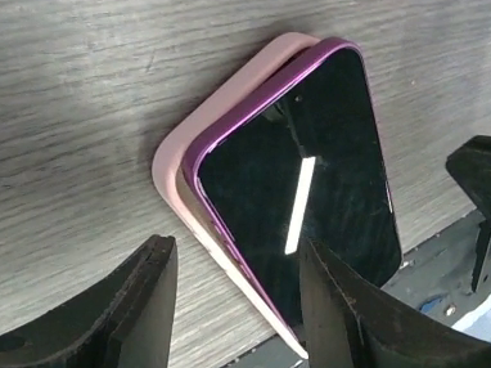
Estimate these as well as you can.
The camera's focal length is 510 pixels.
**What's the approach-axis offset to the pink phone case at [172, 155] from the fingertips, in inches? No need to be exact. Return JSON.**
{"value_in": 1}

